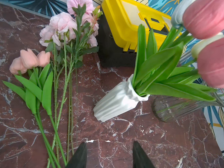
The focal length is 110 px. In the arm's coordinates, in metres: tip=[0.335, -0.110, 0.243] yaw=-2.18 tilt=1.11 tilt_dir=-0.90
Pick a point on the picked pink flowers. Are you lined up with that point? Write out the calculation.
Picked pink flowers: at (62, 25)
Going straight down, the gripper lands at: (63, 153)
Error right in the image ~ -0.076 m
Error up in the image ~ 0.269 m
Image right, in the arm's axes = (cos(yaw), sin(yaw)) = (cos(-2.18), sin(-2.18)) = (-0.572, -0.820)
Image up, in the arm's axes = (-sin(yaw), cos(yaw)) = (0.820, -0.572)
Move = error right * image right + error up * image up = -0.076 * (-0.572, -0.820) + 0.269 * (0.820, -0.572) = (0.264, -0.092) m
Goal = tip + move = (0.335, -0.110) + (0.264, -0.092) = (0.599, -0.202) m
Distance to move = sqrt(0.264**2 + (-0.092)**2) = 0.280 m
Lined up (within 0.02 m)? 0.280 >= 0.02, so no
